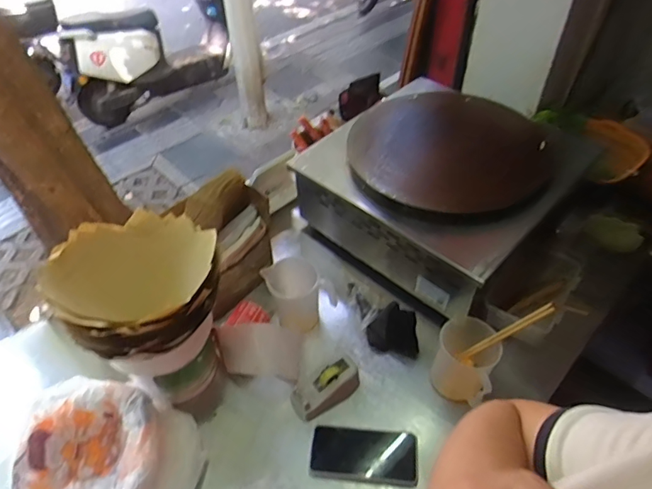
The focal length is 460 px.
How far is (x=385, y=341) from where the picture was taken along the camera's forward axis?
2.915 feet

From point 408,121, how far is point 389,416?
0.648 metres

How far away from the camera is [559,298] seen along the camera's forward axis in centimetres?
94.8

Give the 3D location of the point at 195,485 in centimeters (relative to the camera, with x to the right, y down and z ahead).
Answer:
(-19.7, 36.3, 70.1)

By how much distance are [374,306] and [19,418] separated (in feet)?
2.218

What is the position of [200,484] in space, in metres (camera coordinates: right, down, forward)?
(-0.197, 0.376, 0.730)

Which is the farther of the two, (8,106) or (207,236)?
(8,106)

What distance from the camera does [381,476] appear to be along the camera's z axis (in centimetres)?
72.9

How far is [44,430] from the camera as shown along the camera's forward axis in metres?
0.673

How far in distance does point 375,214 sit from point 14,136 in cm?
157.7

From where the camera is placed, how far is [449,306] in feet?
2.982

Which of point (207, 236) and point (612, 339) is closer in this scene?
point (207, 236)

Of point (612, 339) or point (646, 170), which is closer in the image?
point (646, 170)

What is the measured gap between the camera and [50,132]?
1.852 metres

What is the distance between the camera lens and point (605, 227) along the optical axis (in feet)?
3.654

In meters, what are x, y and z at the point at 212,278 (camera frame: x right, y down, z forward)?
(-0.163, 0.049, 0.668)

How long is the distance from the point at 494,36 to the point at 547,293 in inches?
32.80

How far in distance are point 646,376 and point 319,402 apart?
137.9 cm

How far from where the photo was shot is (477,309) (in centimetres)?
90.7

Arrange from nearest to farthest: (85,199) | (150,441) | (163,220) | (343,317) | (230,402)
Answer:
(150,441) < (163,220) < (230,402) < (343,317) < (85,199)

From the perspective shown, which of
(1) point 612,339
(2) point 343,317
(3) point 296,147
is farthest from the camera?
(1) point 612,339

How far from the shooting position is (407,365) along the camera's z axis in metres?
0.881

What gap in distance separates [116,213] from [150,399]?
1844 mm
